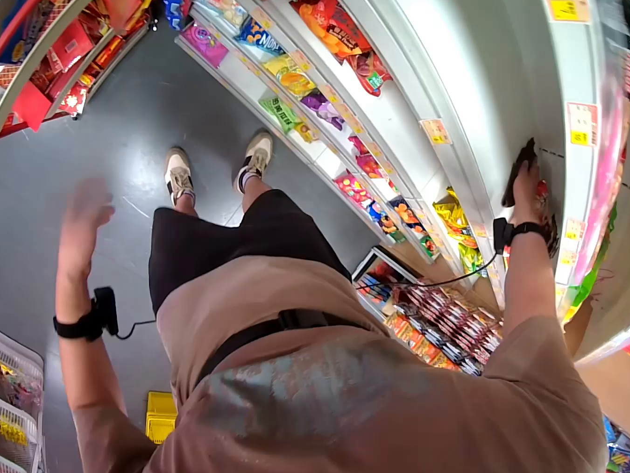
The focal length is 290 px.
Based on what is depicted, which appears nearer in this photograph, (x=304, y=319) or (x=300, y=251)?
(x=304, y=319)

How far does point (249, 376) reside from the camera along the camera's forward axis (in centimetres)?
24.1

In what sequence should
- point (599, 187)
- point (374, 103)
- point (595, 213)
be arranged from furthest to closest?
point (374, 103) > point (595, 213) > point (599, 187)

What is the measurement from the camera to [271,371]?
0.804ft

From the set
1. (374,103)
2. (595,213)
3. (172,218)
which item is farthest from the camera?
(172,218)

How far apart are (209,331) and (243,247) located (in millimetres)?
284

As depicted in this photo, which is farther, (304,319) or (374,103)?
(374,103)

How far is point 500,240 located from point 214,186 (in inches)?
43.20

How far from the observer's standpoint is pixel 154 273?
54.7cm

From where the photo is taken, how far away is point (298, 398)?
0.778ft

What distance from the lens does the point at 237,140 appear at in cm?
109.8

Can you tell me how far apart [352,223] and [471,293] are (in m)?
0.77

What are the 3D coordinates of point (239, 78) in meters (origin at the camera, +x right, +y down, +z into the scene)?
(-0.281, -0.558, 0.892)

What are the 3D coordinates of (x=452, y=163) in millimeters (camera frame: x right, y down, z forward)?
(227, -122, 431)

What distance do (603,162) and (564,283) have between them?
325 mm

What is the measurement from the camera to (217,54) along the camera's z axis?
762 millimetres

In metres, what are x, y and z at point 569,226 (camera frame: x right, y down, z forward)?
(0.336, -0.014, 0.270)

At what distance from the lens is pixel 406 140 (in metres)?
0.66

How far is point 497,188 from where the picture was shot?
1.652 ft

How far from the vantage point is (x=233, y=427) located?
0.19 meters

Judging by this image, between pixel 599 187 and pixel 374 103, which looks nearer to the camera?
pixel 599 187

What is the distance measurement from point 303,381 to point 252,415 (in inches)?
2.42

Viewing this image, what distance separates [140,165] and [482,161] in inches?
44.71
